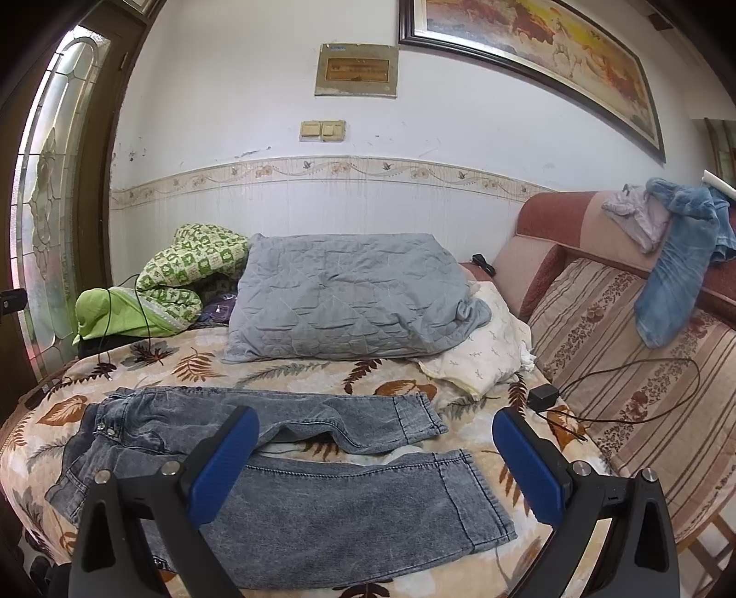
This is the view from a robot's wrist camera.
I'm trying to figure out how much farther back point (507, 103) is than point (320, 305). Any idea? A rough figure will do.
20 cm behind.
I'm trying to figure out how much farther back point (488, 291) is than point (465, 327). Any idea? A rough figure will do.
10 cm behind.
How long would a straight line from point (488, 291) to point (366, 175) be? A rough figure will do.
That's roughly 63 cm.
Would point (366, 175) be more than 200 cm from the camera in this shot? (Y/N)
N
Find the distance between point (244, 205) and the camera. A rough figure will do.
96 cm from the camera.
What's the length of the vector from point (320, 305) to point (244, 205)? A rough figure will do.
About 65 cm apart.
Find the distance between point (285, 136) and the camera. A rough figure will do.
It's about 88 cm away.
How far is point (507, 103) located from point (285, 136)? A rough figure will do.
That's roughly 97 cm.
